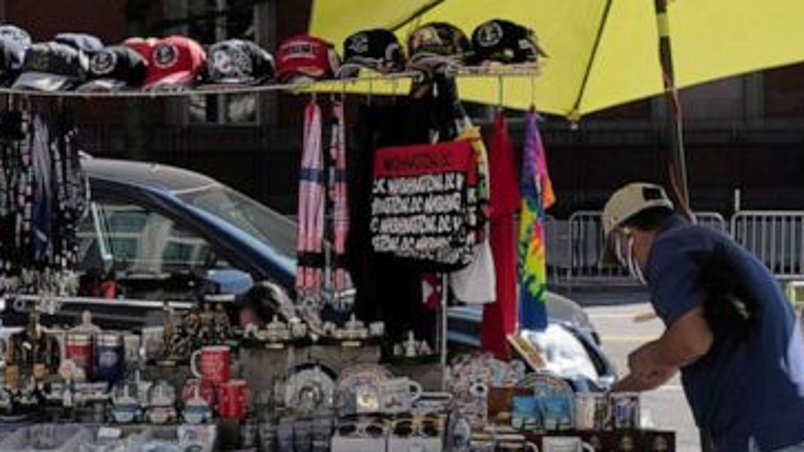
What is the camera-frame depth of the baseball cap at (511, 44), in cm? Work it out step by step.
Edges: (469, 48), (542, 48)
True size parallel to the image plane: about 26.1 cm
Apparent size = 542 - 469 = 73 px
Focal length: about 1730 px
Depth = focal length * true size / apparent size = 1730 * 26.1 / 73 = 618.5 cm
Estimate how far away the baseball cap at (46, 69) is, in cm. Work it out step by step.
Edges: (17, 75), (87, 75)
True size parallel to the image plane: about 28.9 cm
Apparent size = 87 - 17 = 70 px
Depth = focal length * true size / apparent size = 1730 * 28.9 / 70 = 714.2 cm
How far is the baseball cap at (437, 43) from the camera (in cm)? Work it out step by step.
Edges: (405, 45), (469, 45)
True size parallel to the image plane: about 23.3 cm
Apparent size = 469 - 405 = 64 px
Depth = focal length * true size / apparent size = 1730 * 23.3 / 64 = 629.8 cm
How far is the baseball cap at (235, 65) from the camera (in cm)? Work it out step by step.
Edges: (204, 63), (275, 63)
True size parallel to the image plane: about 29.1 cm
Apparent size = 275 - 204 = 71 px
Depth = focal length * true size / apparent size = 1730 * 29.1 / 71 = 709.1 cm
